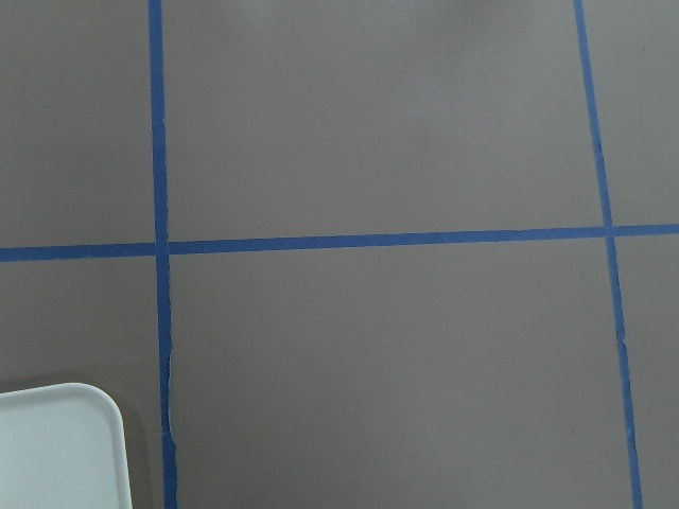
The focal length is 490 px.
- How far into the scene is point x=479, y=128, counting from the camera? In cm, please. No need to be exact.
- approx. 45 centimetres
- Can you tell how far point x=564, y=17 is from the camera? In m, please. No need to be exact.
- approx. 0.48 metres
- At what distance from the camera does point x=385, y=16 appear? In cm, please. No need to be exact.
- approx. 44 centimetres
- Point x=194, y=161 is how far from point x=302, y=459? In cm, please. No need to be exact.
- approx. 25 centimetres
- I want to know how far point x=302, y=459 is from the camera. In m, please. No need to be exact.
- approx. 0.38 metres
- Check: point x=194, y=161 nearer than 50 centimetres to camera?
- yes
